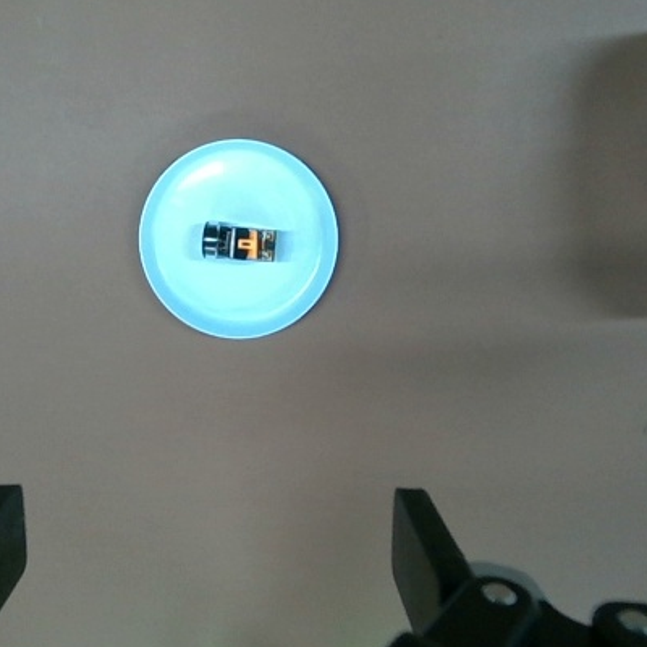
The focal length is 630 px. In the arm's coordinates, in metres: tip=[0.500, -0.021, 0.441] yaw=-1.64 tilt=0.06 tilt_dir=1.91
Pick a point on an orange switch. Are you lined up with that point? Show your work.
Orange switch: at (243, 243)
Where the gripper would land: (264, 299)
Offset right in the picture ≈ -0.018 m
Offset up in the picture ≈ 0.055 m
Picture right, in the arm's axes = (cos(yaw), sin(yaw)) = (cos(-1.64), sin(-1.64)) = (-0.069, -0.998)
Picture up, in the arm's axes = (-sin(yaw), cos(yaw)) = (0.998, -0.069)
Move = offset right · picture right + offset up · picture up = -0.018 · (-0.069, -0.998) + 0.055 · (0.998, -0.069) = (0.056, 0.014) m
New position = tip + move = (0.500, -0.021) + (0.056, 0.014) = (0.556, -0.007) m
Length of the move = √(0.056² + 0.014²) = 0.058 m
Lined up (within 0.02 m)? 0.058 ≥ 0.02, so no
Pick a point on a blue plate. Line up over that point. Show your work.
Blue plate: at (241, 304)
Where the gripper would land: (264, 299)
Offset right in the picture ≈ -0.023 m
Offset up in the picture ≈ -0.006 m
Picture right, in the arm's axes = (cos(yaw), sin(yaw)) = (cos(-1.64), sin(-1.64)) = (-0.069, -0.998)
Picture up, in the arm's axes = (-sin(yaw), cos(yaw)) = (0.998, -0.069)
Move = offset right · picture right + offset up · picture up = -0.023 · (-0.069, -0.998) + (-0.006) · (0.998, -0.069) = (-0.004, 0.023) m
New position = tip + move = (0.500, -0.021) + (-0.004, 0.023) = (0.496, 0.002) m
Length of the move = √((-0.004)² + 0.023²) = 0.023 m
Lined up to begin with (within 0.02 m)? 0.023 ≥ 0.02, so no
